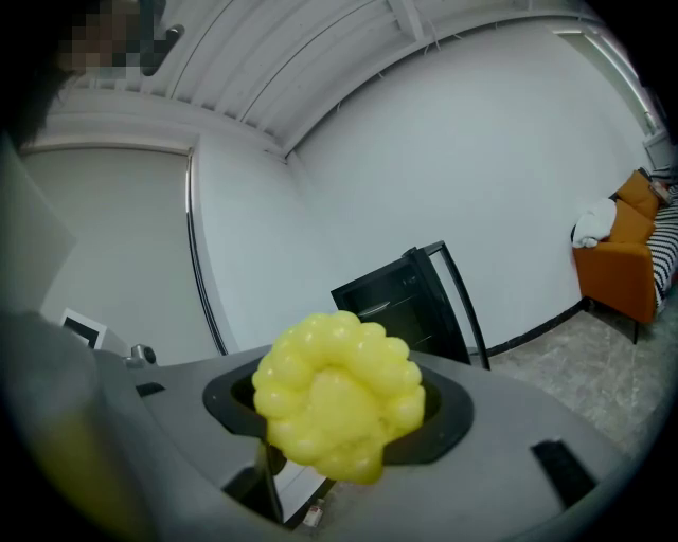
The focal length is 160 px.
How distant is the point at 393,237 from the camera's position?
3.942ft

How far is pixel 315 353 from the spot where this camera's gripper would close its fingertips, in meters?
0.04

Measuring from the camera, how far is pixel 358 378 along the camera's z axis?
6.6cm

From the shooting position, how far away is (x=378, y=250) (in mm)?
1272

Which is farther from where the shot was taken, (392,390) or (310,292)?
(310,292)

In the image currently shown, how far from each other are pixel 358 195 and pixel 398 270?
932 mm

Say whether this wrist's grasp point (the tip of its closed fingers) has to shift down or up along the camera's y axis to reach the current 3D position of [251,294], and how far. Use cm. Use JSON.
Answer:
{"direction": "down", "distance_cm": 8.0}

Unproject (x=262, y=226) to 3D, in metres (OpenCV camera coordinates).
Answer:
(-0.530, -0.298, 1.017)

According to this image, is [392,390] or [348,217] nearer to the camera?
[392,390]

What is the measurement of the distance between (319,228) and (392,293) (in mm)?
1082

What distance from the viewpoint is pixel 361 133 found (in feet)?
3.96

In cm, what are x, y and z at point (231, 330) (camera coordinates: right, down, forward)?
(-47.7, 27.3, 60.5)

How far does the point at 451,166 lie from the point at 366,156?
710mm

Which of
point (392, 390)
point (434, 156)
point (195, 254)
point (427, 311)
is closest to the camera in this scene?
point (392, 390)

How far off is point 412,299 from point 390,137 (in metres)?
1.32

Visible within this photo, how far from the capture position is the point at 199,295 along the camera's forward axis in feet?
2.41

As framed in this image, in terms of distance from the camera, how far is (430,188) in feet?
3.31

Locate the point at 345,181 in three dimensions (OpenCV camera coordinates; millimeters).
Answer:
(60, -801, 1351)

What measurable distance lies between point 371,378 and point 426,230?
4.033 feet

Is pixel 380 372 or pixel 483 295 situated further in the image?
pixel 483 295

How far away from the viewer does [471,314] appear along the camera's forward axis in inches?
28.46

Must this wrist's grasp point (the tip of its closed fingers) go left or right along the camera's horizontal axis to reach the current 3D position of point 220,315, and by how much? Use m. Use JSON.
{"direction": "left", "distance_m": 0.565}

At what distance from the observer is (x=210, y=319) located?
713 millimetres

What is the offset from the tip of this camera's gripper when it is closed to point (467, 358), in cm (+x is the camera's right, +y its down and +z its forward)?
(49.8, 28.9, 36.1)

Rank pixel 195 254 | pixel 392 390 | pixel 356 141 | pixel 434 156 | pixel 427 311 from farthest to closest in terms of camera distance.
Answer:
1. pixel 356 141
2. pixel 434 156
3. pixel 195 254
4. pixel 427 311
5. pixel 392 390

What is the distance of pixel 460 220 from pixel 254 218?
1422 mm

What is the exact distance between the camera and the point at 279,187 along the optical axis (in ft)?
4.47
